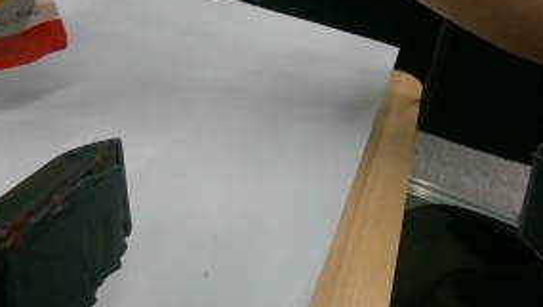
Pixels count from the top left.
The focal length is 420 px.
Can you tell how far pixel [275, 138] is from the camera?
12.0 in

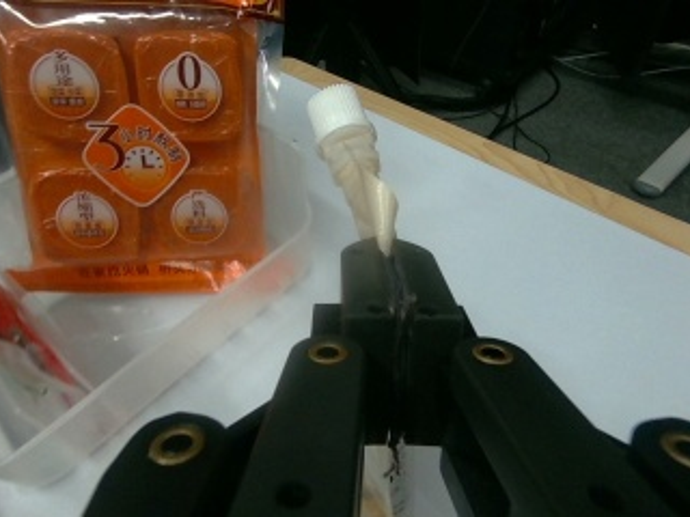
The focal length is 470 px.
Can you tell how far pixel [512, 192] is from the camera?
14.8 in

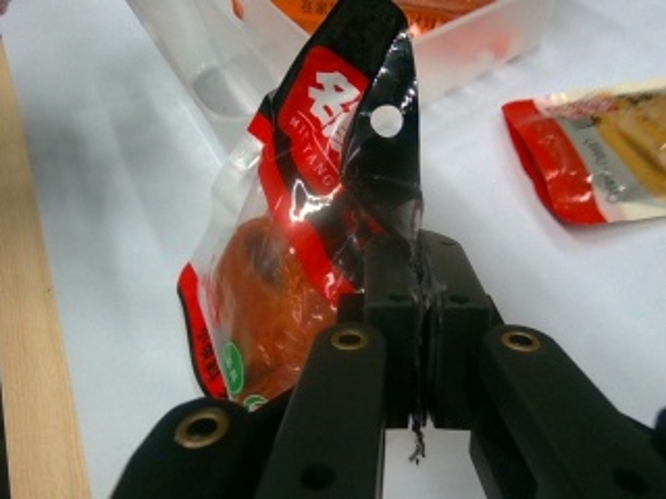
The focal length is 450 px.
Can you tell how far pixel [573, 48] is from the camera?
11.0 in

